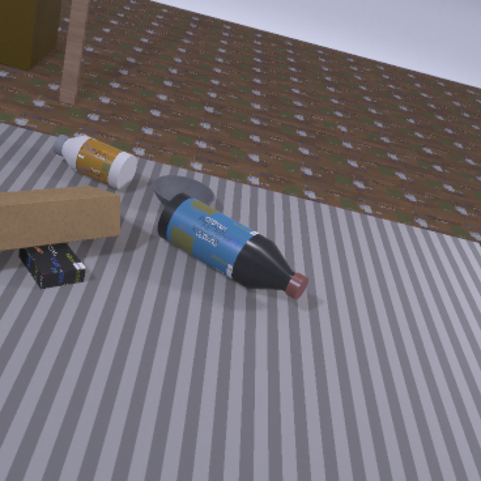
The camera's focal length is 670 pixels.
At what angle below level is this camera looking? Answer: about 29°
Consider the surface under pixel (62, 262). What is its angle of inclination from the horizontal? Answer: about 0°
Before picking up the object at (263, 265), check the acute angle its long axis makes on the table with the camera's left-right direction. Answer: about 33°
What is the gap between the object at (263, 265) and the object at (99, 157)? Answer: about 0.115 m
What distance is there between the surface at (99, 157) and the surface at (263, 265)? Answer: about 0.301 m
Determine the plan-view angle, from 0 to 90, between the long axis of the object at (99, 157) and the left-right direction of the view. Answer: about 22°
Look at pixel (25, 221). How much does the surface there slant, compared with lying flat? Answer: about 69°
